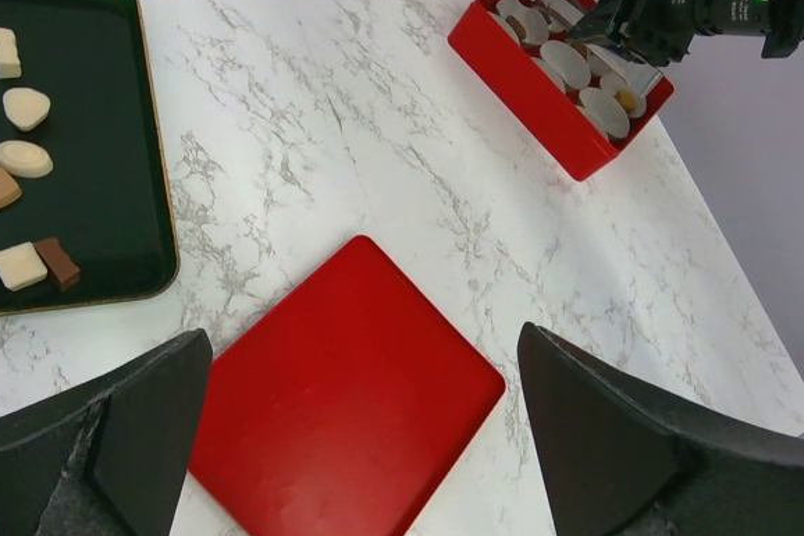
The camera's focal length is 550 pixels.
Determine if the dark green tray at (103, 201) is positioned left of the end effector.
yep
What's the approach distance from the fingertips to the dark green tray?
about 242mm
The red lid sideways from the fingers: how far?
left by 11mm
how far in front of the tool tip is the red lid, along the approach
about 128mm
